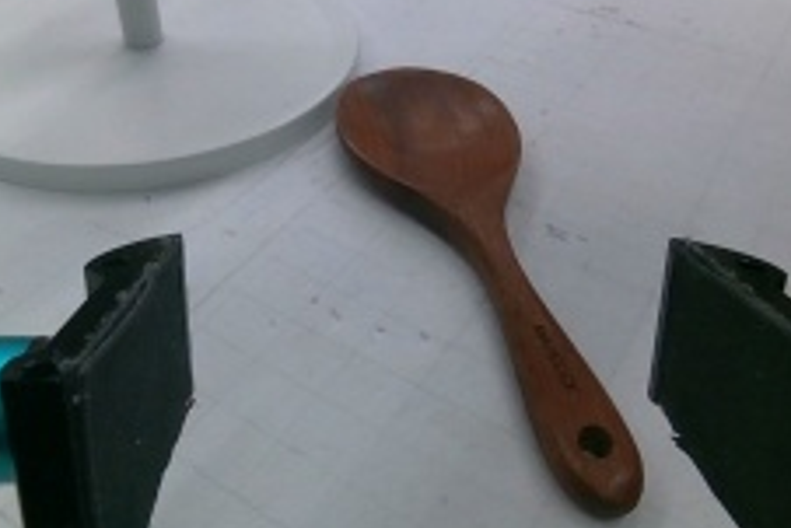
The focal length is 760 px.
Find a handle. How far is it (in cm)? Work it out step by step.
Location: (582, 438)
Edges: (518, 381), (578, 351)
Span in the image = √((578 - 518)² + (381 - 351)²) = 67 px
Actual span ≈ 2.0 cm
Distance = focal length × actual span / span in the image = 760 × 2.0 / 67 = 22.7 cm
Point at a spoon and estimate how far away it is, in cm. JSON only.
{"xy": [428, 134], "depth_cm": 31.9}
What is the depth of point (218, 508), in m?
0.20
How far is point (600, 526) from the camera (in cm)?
19.9
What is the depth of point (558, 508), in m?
0.20
